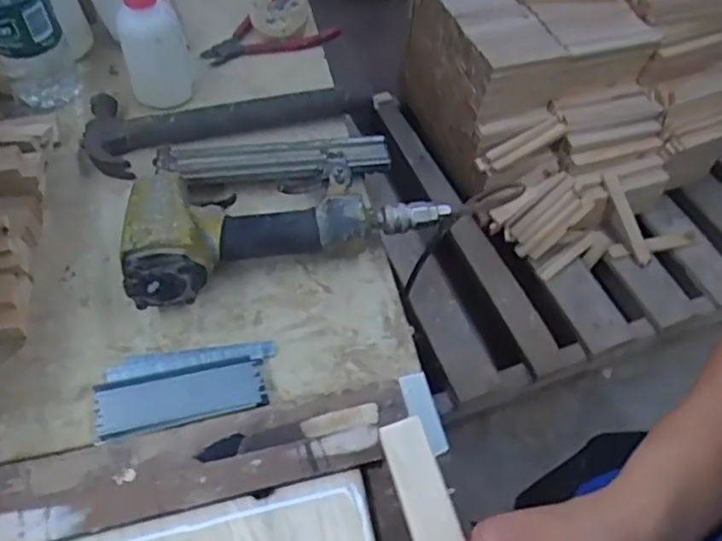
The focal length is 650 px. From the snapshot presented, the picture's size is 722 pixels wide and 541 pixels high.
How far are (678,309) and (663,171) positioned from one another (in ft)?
0.90

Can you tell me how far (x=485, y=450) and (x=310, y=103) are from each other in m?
0.74

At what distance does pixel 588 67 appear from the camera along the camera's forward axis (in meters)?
1.22

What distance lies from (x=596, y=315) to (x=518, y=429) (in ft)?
0.88

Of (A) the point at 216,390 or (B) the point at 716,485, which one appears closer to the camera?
(B) the point at 716,485

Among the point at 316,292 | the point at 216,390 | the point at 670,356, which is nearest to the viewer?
the point at 216,390

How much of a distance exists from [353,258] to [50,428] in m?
0.27

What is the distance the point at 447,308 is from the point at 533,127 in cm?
39.0

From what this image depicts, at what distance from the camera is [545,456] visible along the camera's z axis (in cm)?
111.3

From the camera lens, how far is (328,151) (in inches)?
23.26

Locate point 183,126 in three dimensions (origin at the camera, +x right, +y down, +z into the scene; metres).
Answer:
(-0.164, -0.133, 0.598)

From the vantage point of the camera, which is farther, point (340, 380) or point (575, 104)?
point (575, 104)

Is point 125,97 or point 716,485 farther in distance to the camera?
point 125,97

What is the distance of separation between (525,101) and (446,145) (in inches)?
11.06

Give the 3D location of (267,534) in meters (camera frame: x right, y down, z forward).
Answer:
(-0.059, 0.168, 0.410)

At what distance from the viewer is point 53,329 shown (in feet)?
1.67

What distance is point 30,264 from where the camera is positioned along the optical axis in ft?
1.76

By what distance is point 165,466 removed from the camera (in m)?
0.44

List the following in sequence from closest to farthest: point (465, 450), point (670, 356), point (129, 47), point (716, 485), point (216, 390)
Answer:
1. point (716, 485)
2. point (216, 390)
3. point (129, 47)
4. point (465, 450)
5. point (670, 356)

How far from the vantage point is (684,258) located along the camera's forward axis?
1.30m

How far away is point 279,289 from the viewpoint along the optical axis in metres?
0.54

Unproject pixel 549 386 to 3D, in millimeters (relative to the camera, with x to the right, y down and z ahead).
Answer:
(354, 217, 1213)

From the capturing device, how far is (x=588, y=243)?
1302mm
